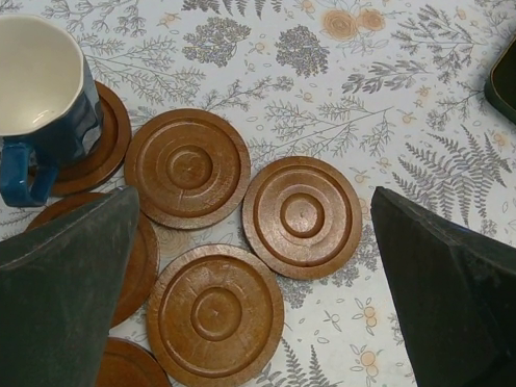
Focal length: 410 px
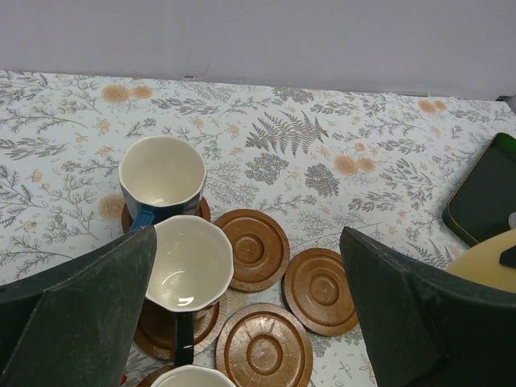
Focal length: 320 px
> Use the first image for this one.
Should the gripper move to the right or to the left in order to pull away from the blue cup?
right
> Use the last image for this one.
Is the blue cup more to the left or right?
left
